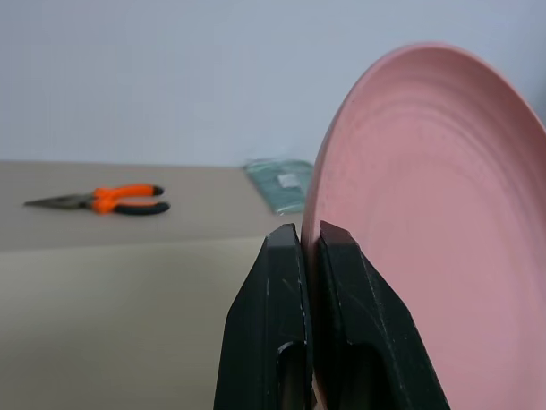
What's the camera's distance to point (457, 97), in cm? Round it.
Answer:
17
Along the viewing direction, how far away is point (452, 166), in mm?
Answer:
172
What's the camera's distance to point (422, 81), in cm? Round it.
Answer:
16
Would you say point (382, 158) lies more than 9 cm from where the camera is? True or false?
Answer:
True.
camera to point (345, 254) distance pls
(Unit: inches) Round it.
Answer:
3
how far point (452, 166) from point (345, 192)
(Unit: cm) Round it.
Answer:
8
